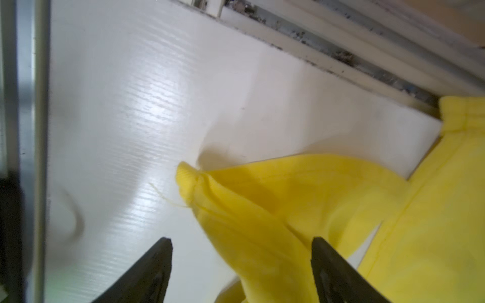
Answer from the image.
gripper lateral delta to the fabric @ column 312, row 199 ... Right 0.058m
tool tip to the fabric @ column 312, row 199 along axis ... 0.043m
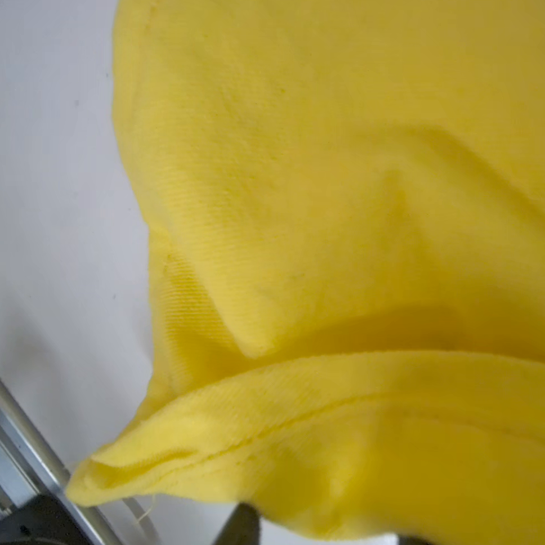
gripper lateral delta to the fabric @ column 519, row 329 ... Right 0.051m
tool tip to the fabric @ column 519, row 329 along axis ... 0.024m
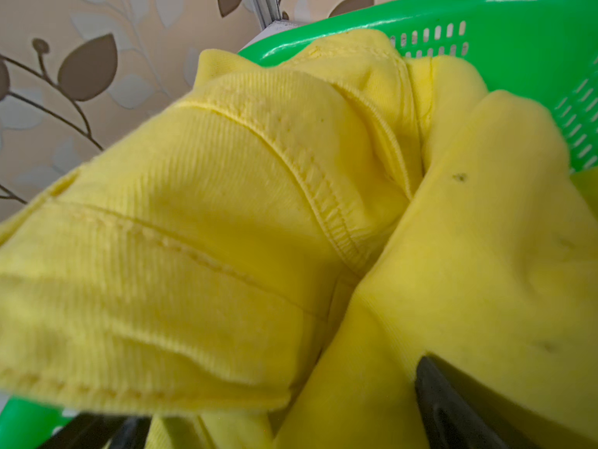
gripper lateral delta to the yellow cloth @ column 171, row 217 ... Left 0.031m
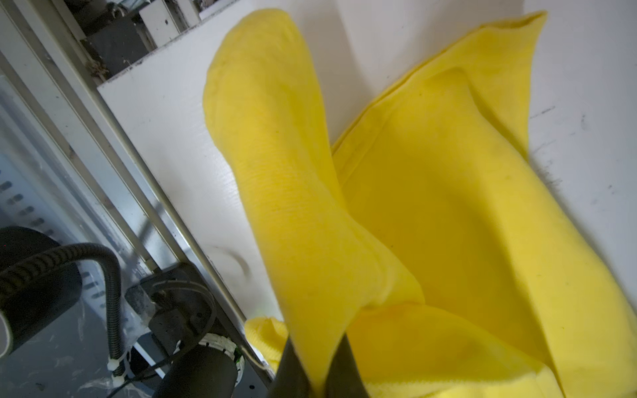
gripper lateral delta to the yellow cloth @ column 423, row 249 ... Right 0.091m
